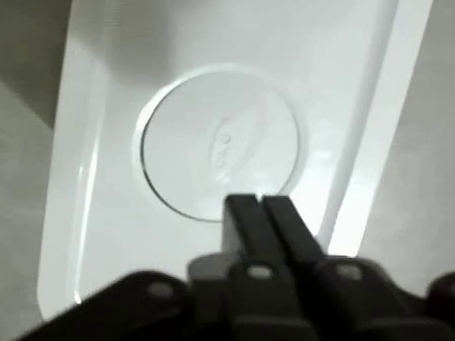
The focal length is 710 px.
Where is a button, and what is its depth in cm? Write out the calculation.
Location: (188, 145)
Endpoints: (143, 174), (293, 108)
Size in the image = sqrt((293 - 143)**2 + (174 - 108)**2) = 164 px
Physical size ~ 5.1 cm
Distance from the camera = focal length * physical size / size in the image = 710 * 5.1 / 164 = 22.1 cm
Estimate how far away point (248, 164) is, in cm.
22.5
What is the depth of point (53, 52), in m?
0.375
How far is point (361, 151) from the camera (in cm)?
22.4
